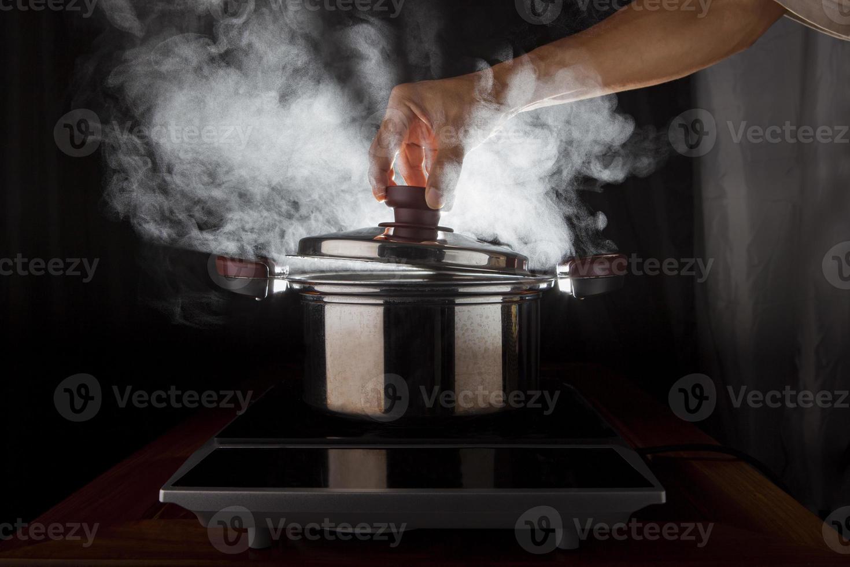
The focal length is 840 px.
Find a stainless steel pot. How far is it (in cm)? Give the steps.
Pixel: (419, 315)
Endpoints: (218, 282), (620, 284)
Apparent size = √((620 − 218)² + (284 − 282)²) = 402 px
Real size ≈ 33.5 cm
Depth = focal length × real size / apparent size = 840 × 33.5 / 402 = 70.0 cm
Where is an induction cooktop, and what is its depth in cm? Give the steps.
Pixel: (411, 468)
Endpoints: (170, 478), (646, 468)
Apparent size = √((646 − 170)² + (478 − 468)²) = 476 px
Real size ≈ 34.2 cm
Depth = focal length × real size / apparent size = 840 × 34.2 / 476 = 60.4 cm
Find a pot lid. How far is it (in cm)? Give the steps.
Pixel: (416, 242)
Endpoints: (302, 238), (526, 258)
Apparent size = √((526 − 302)² + (258 − 238)²) = 225 px
Real size ≈ 18.5 cm
Depth = focal length × real size / apparent size = 840 × 18.5 / 225 = 69.1 cm
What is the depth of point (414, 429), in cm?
67.7
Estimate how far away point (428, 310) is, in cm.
69.2
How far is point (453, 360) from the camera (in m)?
0.691
